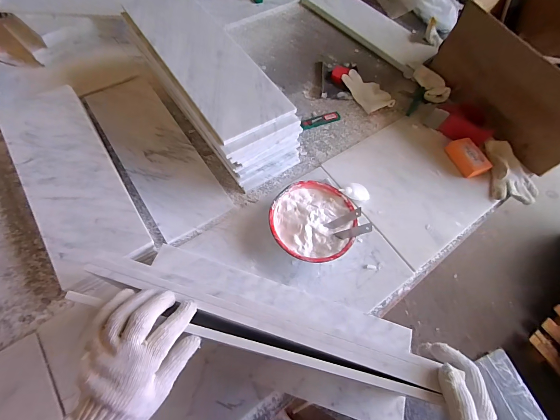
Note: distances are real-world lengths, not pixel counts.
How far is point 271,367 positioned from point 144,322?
25.0cm

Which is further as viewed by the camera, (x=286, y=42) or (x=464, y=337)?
(x=464, y=337)

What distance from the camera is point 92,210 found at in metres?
0.534

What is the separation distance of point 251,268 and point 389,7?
1076 millimetres

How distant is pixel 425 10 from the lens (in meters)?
1.024

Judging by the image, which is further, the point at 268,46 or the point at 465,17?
the point at 268,46

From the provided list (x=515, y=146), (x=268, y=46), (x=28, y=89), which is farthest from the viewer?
(x=268, y=46)

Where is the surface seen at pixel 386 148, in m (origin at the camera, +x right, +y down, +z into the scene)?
(0.269, -0.154, 0.735)

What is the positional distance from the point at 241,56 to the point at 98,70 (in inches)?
17.47

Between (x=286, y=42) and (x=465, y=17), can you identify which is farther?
(x=286, y=42)

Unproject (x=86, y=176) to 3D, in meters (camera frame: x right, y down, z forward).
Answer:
(-0.376, -0.064, 0.567)

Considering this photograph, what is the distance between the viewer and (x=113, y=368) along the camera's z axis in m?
0.271

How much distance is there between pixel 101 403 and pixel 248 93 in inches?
19.73

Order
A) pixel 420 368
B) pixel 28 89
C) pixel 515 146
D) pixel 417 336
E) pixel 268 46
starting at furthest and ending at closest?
pixel 417 336 > pixel 268 46 > pixel 515 146 > pixel 28 89 > pixel 420 368

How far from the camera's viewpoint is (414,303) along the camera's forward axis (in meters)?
1.365

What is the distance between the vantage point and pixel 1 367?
457 mm

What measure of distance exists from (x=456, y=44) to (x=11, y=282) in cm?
114.3

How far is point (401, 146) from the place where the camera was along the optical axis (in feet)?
2.433

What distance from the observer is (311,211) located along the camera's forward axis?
58.0 centimetres

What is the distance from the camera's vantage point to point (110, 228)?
0.521 m

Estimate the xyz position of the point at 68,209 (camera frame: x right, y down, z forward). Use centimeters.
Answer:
(-38.5, -0.1, 53.0)

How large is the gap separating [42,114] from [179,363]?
25.54 inches

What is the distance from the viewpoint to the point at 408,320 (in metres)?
1.316
